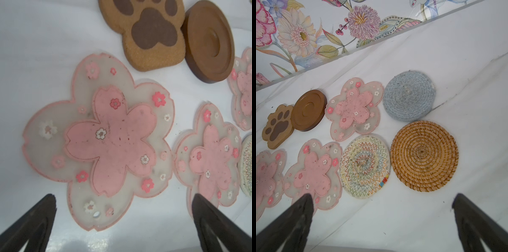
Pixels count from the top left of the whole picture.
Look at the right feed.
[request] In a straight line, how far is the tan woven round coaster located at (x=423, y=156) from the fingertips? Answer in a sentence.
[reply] The tan woven round coaster located at (x=423, y=156) sits 15.3 centimetres from the gripper's fingertips.
